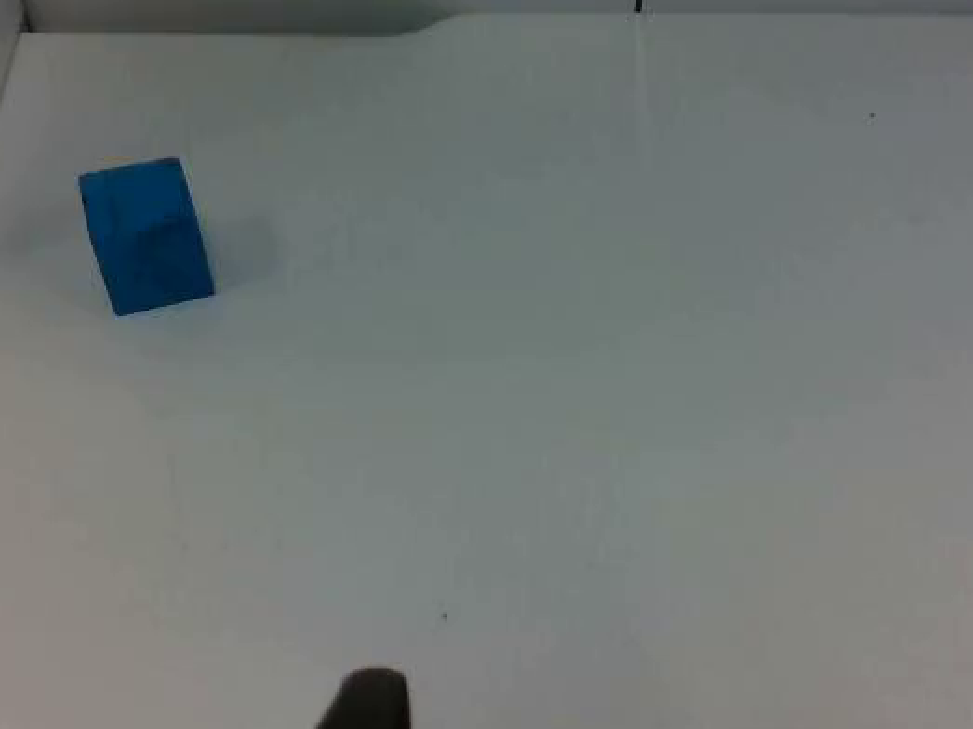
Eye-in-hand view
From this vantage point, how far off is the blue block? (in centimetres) 52.2 centimetres
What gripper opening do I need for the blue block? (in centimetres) 4.9 centimetres
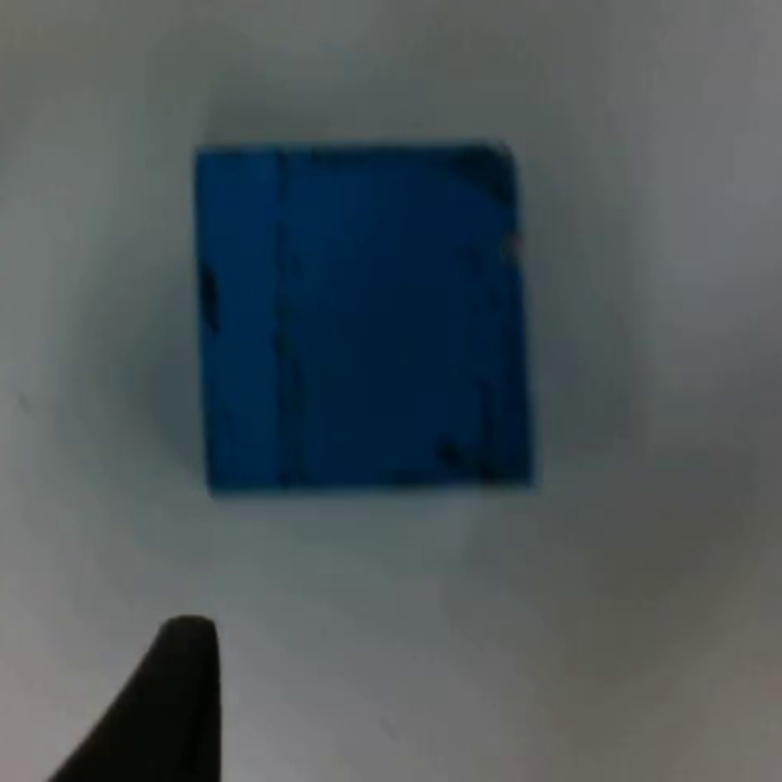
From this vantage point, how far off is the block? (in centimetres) 15.6 centimetres
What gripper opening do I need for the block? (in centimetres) 5.1 centimetres
